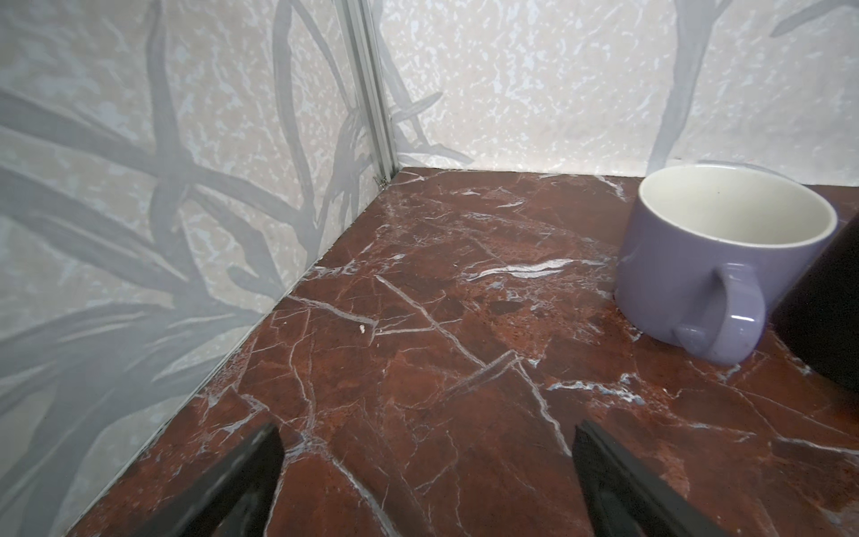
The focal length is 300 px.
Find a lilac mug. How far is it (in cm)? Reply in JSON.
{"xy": [729, 230], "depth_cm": 20.4}
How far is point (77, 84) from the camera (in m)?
0.20
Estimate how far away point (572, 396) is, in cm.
19.3
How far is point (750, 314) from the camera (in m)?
0.14
